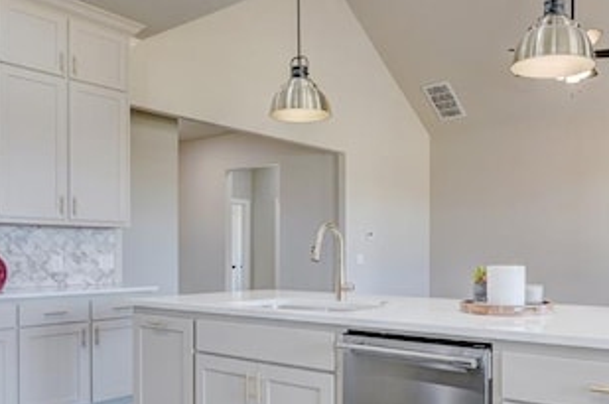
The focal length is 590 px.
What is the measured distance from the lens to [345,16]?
279 inches

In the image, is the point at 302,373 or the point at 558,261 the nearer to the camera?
the point at 302,373

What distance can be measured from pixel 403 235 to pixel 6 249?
15.6 feet

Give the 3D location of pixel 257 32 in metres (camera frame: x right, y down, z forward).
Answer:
(-0.41, -1.61, 6.02)

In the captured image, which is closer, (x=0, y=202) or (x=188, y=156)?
(x=0, y=202)

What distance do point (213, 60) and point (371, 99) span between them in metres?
2.38

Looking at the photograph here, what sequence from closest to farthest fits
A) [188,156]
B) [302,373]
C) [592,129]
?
[302,373] < [592,129] < [188,156]

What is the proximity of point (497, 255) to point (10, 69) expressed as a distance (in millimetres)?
5784

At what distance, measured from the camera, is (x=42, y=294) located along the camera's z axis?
4068mm

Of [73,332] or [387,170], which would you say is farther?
[387,170]

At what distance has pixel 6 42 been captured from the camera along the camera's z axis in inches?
166

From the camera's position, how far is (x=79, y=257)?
481 centimetres

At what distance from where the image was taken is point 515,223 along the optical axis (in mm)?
7523

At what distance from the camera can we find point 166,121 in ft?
19.1

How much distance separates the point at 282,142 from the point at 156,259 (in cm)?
196

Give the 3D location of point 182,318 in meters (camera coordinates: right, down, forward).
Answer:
(-0.56, 0.56, 2.86)

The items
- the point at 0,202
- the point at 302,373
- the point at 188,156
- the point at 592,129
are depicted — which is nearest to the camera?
the point at 302,373

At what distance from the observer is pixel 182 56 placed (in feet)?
17.7

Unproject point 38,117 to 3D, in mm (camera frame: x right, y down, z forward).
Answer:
(-1743, -544, 4346)

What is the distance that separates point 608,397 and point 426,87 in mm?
6459

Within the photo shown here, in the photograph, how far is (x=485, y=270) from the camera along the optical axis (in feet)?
7.71

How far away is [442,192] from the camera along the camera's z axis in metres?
8.23

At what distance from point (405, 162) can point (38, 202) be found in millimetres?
4803
